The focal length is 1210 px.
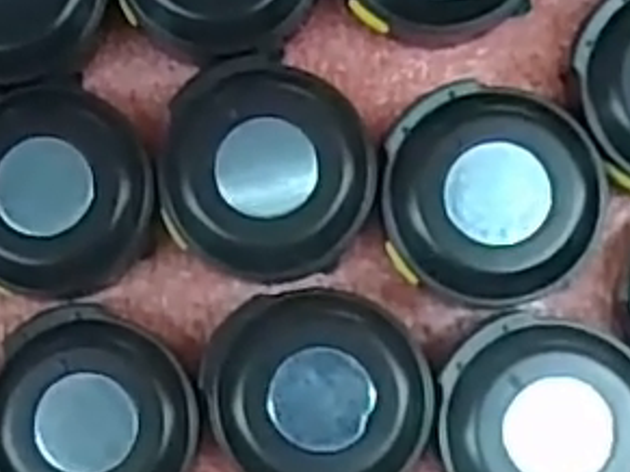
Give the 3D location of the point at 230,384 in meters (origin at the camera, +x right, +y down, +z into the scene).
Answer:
(-0.011, 0.020, 0.164)

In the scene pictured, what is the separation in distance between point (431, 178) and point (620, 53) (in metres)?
0.031

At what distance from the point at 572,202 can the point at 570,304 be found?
0.017 meters

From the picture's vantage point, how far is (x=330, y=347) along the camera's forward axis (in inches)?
6.44

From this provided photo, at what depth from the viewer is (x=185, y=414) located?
0.537 ft

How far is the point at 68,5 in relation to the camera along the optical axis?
16.7 centimetres

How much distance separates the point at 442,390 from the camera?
166 mm

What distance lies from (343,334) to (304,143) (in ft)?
0.086

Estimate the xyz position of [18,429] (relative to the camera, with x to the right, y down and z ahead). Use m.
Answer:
(-0.040, 0.026, 0.161)

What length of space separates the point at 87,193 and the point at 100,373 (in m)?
0.025

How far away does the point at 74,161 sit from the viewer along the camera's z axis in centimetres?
16.4

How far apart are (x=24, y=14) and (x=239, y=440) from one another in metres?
0.066

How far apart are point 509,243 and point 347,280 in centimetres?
2.5

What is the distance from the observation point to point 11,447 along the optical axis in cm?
16.0

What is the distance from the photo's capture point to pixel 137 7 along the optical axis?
0.169 m

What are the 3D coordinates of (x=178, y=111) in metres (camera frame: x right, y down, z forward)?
(-0.019, -0.017, 0.168)

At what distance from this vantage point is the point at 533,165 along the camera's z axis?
0.166 metres

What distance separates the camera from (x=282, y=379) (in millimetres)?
162
